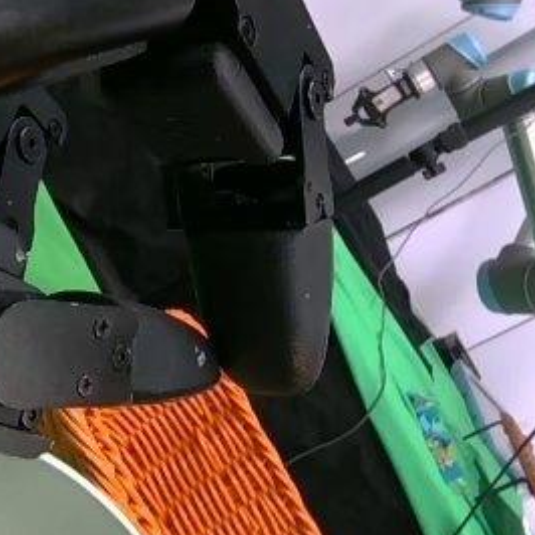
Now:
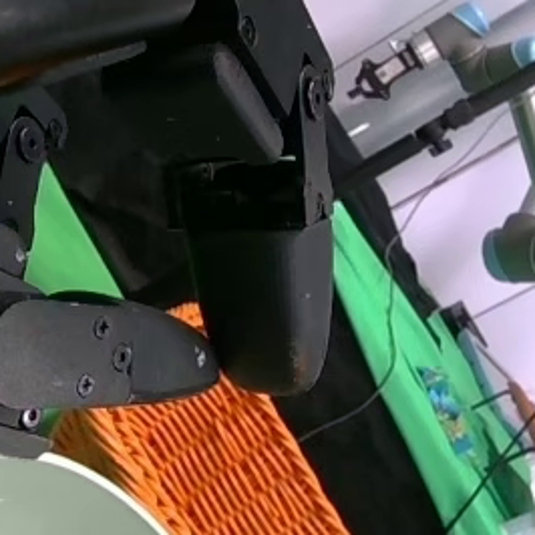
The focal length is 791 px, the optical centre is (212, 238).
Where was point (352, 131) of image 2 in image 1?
[349, 159]
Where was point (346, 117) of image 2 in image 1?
[343, 145]
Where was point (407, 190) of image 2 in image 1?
[401, 220]
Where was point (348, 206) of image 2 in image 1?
[341, 229]
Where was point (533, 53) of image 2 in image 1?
[529, 81]
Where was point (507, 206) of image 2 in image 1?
[502, 237]
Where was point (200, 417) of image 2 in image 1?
[181, 426]
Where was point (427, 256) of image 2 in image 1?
[421, 286]
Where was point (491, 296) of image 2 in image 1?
[485, 328]
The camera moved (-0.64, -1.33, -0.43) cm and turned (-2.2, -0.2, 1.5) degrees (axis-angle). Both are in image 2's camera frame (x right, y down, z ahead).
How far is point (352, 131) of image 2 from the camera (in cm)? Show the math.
Match in image 1: (349, 159)
Lens distortion: small
Without the rotation = (349, 159) rotated by (2.2, 0.2, -1.5) degrees = (350, 125)
Shift in y = 125 - 131 = -6 px, too small to triangulate
Depth by eye ~ 173.1 cm
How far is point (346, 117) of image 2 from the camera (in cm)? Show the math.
Match in image 1: (343, 145)
Lens distortion: small
Without the rotation = (343, 145) rotated by (2.2, 0.2, -1.5) degrees = (344, 111)
Shift in y = 111 - 117 = -6 px, too small to triangulate
Depth by eye ~ 171.9 cm
